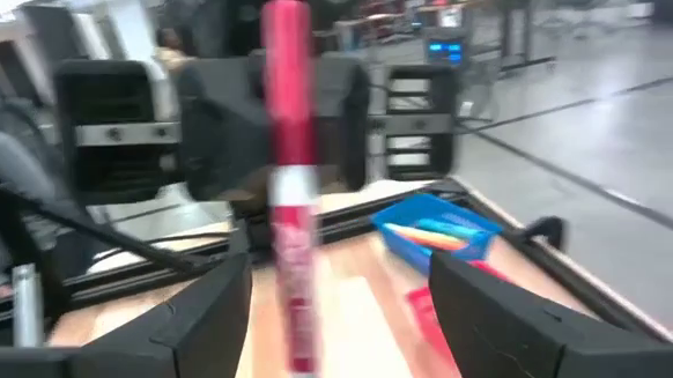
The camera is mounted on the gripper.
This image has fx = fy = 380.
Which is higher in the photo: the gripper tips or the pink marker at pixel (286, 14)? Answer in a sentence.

The pink marker at pixel (286, 14) is higher in the photo.

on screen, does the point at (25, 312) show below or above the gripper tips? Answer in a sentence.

In the shot, the point at (25, 312) is below the gripper tips.

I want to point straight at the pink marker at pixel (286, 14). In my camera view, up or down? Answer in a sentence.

To point right at the pink marker at pixel (286, 14), the image-frame shift for the gripper is up.

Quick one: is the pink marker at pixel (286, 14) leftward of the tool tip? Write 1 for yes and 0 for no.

1

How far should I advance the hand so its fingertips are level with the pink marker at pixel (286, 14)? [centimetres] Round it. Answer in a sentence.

Projected onto the approach axis, the distance from the fingertips to the pink marker at pixel (286, 14) comes to 3 centimetres.

